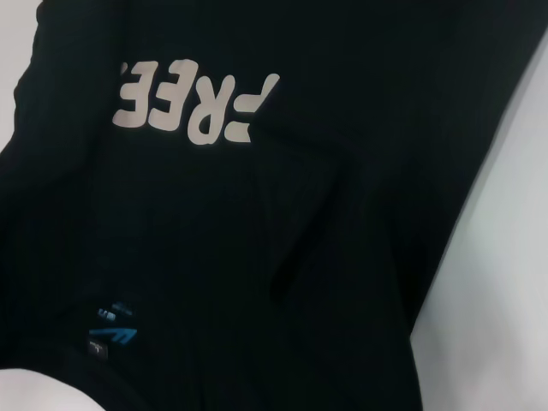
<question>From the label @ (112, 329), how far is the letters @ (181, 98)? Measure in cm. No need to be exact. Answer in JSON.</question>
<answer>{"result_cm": 17}</answer>
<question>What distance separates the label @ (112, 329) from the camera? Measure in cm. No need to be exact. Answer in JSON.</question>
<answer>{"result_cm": 35}</answer>
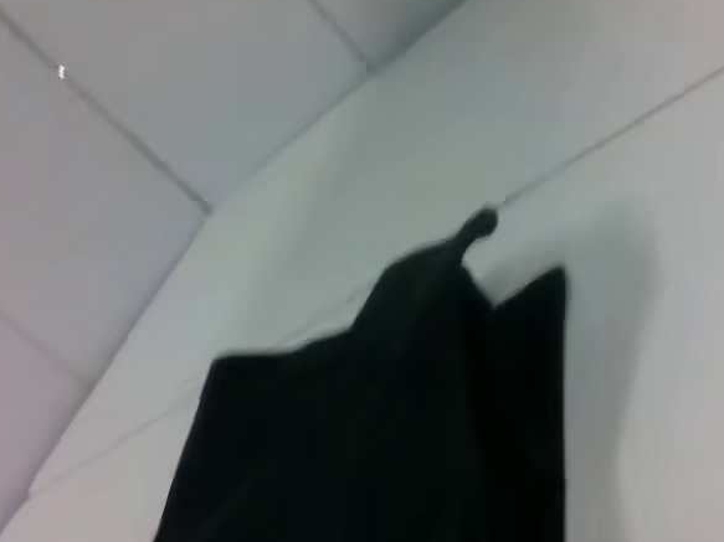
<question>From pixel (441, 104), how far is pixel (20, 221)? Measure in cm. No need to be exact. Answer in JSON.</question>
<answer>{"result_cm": 63}</answer>
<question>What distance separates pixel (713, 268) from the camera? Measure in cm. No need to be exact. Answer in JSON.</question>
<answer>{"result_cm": 29}</answer>
